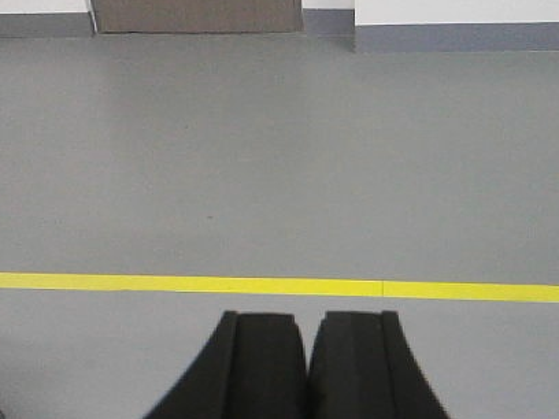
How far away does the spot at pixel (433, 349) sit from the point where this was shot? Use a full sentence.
The spot at pixel (433, 349) has a depth from the camera of 1.32 m.

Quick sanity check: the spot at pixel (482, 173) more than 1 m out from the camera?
yes

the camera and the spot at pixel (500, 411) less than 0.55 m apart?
no

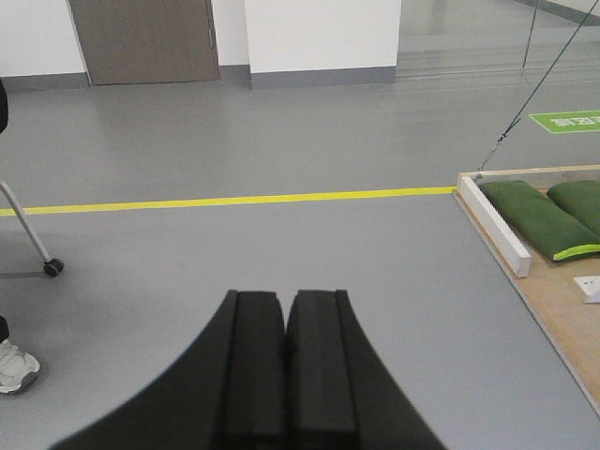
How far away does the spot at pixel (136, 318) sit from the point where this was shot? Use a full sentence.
The spot at pixel (136, 318) has a depth from the camera of 1.37 m.

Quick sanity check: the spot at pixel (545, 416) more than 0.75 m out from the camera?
yes

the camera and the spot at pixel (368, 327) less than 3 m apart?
yes

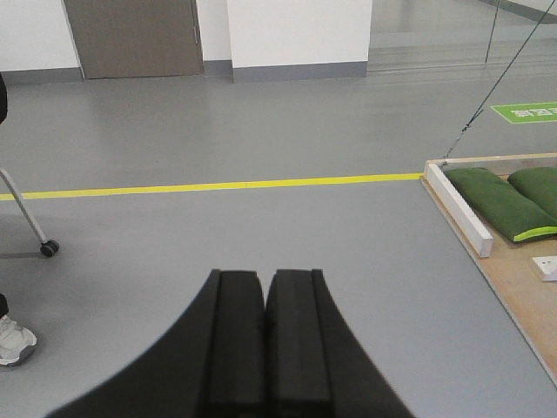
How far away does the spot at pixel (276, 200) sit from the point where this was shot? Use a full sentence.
The spot at pixel (276, 200) has a depth from the camera of 1.78 m.

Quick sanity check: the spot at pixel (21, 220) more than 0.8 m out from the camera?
yes

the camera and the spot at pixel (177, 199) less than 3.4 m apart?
yes

